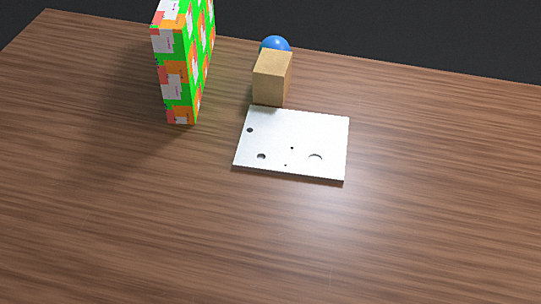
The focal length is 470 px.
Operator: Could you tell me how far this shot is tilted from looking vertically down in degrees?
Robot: 42
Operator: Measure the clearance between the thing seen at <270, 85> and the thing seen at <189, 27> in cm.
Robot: 8.7
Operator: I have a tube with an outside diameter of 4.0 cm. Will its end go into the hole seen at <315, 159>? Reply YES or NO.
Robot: NO
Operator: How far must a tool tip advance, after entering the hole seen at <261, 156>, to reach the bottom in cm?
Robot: 0.6
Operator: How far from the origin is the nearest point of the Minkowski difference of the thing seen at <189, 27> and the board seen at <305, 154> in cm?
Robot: 7.9
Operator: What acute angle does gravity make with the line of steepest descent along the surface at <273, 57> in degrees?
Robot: 90
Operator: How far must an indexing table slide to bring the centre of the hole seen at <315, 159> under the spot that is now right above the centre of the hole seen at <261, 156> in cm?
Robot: 8.0
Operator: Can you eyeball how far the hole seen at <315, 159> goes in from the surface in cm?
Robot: 0.4
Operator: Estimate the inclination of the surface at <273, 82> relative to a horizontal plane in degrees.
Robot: 90
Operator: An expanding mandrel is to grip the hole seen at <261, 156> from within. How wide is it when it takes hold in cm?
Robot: 1.4
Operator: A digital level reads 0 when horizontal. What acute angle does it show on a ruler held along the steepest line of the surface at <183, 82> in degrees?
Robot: 90
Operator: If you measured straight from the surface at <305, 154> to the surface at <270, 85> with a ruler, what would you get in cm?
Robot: 13.5
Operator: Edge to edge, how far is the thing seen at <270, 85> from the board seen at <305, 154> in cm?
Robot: 1.3
